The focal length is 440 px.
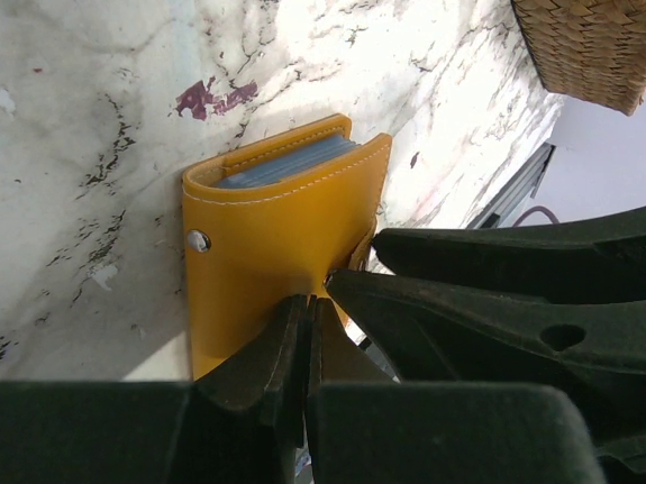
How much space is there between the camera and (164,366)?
0.459 feet

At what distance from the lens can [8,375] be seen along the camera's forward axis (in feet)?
0.315

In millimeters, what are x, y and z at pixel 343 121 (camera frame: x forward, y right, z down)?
(154, 7, -42)

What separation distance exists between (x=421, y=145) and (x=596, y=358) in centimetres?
16.4

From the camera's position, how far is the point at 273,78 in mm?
121

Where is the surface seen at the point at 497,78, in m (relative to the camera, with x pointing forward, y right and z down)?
(0.289, 0.115, -0.108)

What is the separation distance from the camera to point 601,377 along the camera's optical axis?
0.089 meters

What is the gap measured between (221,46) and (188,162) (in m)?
0.028

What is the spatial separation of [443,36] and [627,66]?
0.151m

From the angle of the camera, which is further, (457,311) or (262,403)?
(457,311)

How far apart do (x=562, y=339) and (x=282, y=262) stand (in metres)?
0.075

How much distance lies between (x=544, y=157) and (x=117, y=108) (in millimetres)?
687

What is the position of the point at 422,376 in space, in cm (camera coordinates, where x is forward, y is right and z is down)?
(14.2, 3.3, 4.4)

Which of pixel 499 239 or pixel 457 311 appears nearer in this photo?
pixel 457 311

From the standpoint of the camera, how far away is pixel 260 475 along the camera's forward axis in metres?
0.062

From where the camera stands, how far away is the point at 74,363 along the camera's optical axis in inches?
4.31

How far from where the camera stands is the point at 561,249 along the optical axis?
5.30 inches

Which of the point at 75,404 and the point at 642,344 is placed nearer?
the point at 75,404

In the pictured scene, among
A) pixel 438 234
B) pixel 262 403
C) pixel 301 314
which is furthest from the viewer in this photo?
pixel 438 234

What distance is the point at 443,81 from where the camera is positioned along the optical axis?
0.712 ft

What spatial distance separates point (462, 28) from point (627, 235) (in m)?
0.131

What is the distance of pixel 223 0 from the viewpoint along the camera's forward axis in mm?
97

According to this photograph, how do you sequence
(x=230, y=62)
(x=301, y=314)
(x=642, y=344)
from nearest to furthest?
(x=642, y=344)
(x=230, y=62)
(x=301, y=314)
